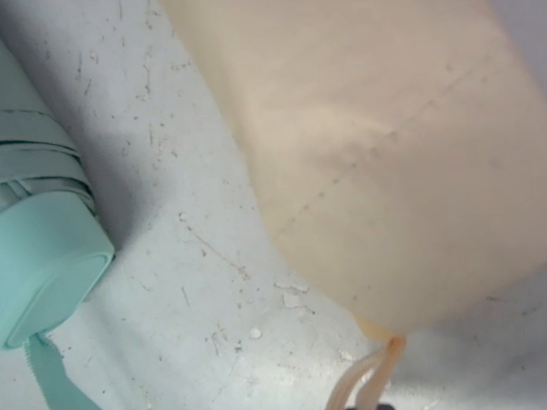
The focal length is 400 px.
Judging from the image, how far is point <231, 196> from point <287, 62>, in centimeters?
=> about 6.8 cm
Judging from the image, how far is point <120, 170> from point <13, 23>, in centimeters?
=> about 6.9 cm
Judging from the image, how far is point <284, 383> from point <386, 93>, in centimeters?
=> about 10.3 cm
In this picture, how far from the camera is point <284, 383>, in centimeters?
=> about 14.0 cm
